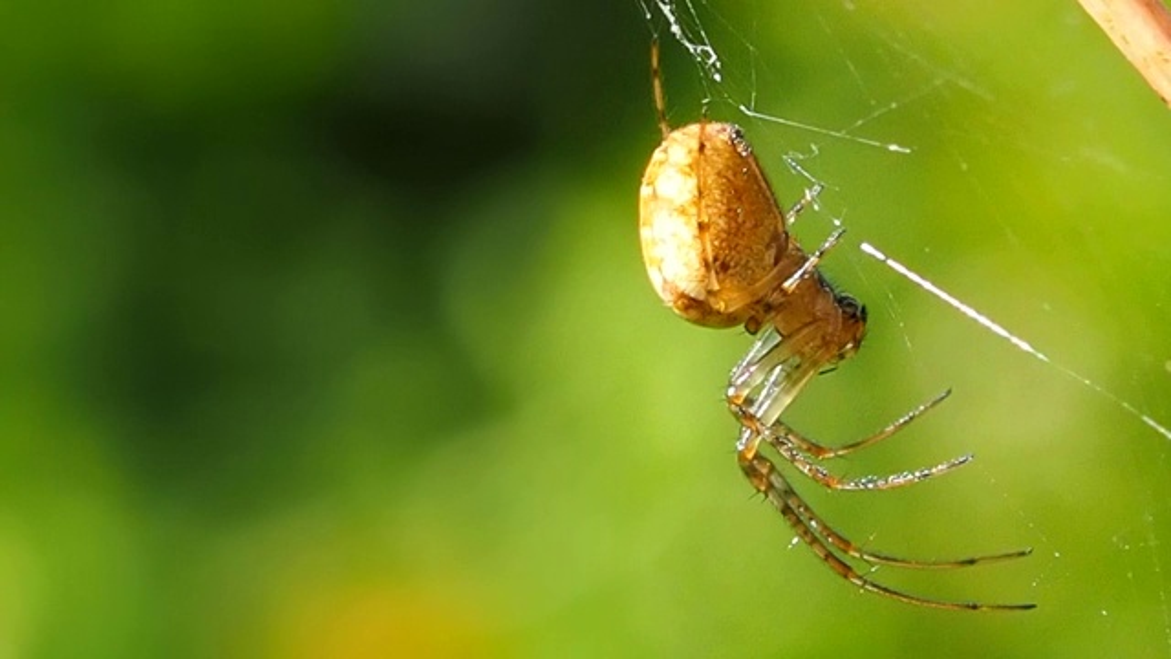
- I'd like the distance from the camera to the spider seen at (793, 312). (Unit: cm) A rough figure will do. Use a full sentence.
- The scene depth at the spider seen at (793, 312) is 6 centimeters.
